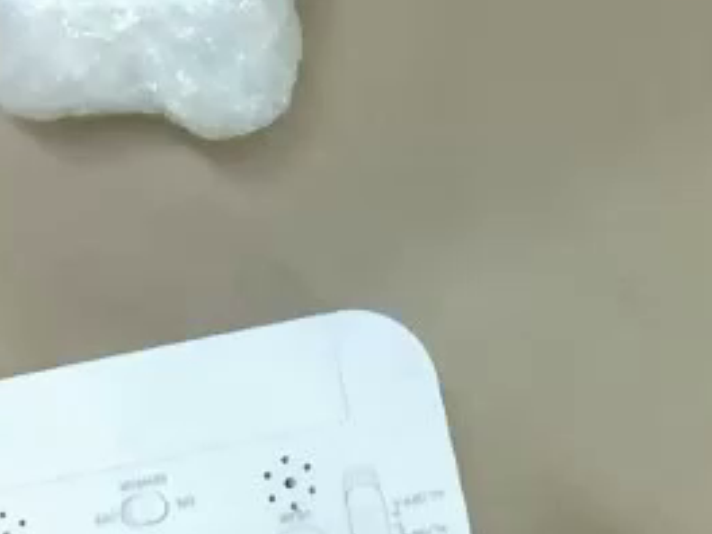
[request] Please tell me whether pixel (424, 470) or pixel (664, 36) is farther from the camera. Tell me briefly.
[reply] Pixel (664, 36), by depth.
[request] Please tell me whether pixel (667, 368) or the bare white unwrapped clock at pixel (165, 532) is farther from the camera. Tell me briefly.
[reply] Pixel (667, 368), by depth.
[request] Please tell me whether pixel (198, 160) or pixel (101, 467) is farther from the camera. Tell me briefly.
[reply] Pixel (198, 160), by depth.
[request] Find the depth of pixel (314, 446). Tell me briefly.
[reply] 20 cm, roughly.
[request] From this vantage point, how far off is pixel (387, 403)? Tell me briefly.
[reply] It's 20 cm away.
